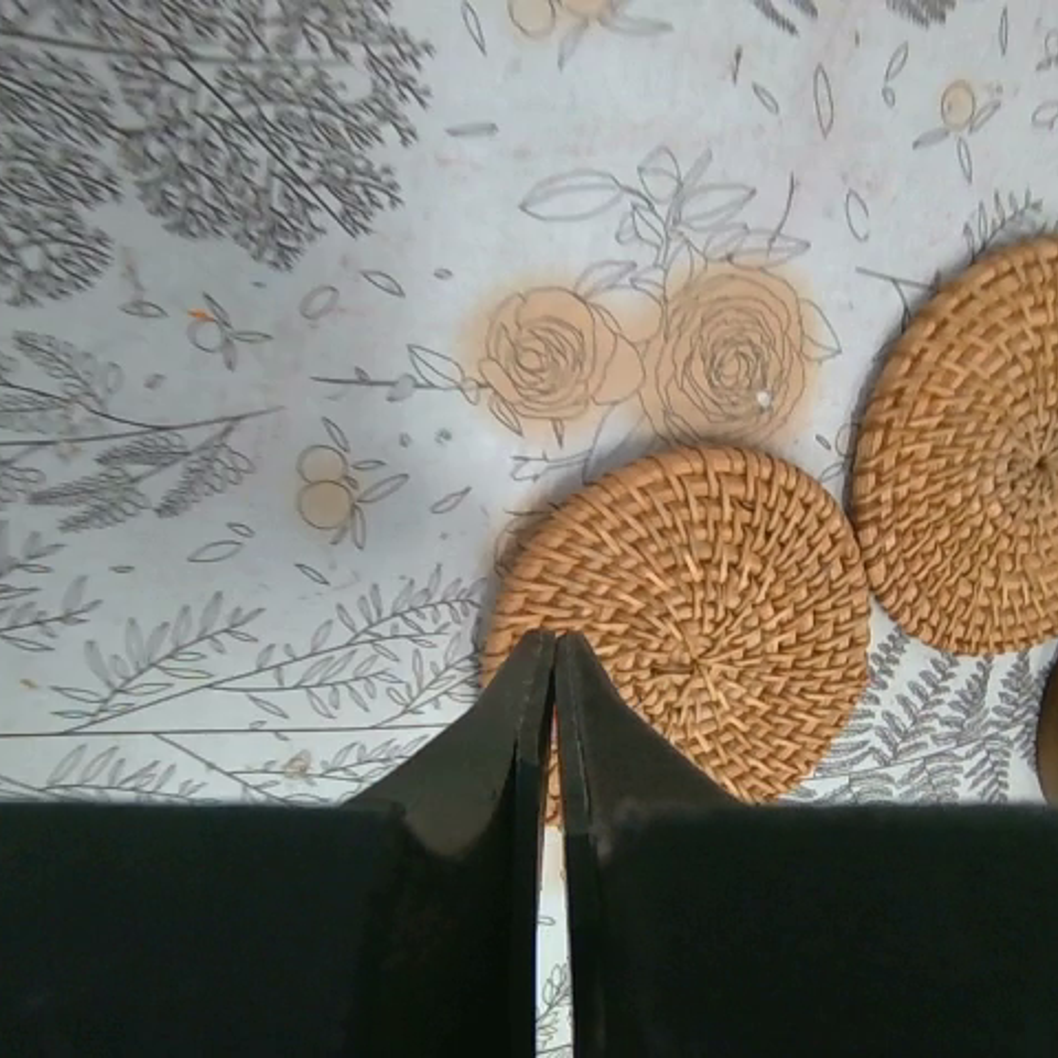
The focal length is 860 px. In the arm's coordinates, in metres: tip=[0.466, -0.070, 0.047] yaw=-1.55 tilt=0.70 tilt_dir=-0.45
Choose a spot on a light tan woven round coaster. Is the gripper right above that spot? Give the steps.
Light tan woven round coaster: pixel (1023, 430)
Spot straight below the gripper: (501, 596)
Gap right in the picture: about 0.133 m
Gap up in the picture: about 0.028 m
Picture right, in the arm's axes = (cos(yaw), sin(yaw)) = (cos(-1.55), sin(-1.55)) = (0.021, -1.000)
Picture up, in the arm's axes = (-sin(yaw), cos(yaw)) = (1.000, 0.021)
Move = gap right * picture right + gap up * picture up = 0.133 * (0.021, -1.000) + 0.028 * (1.000, 0.021) = (0.031, -0.132) m
Goal = tip + move = (0.466, -0.070) + (0.031, -0.132) = (0.497, -0.202) m
Distance to move = sqrt(0.031^2 + (-0.132)^2) = 0.136 m
Lined up (within 0.02 m)? 0.136 >= 0.02, so no
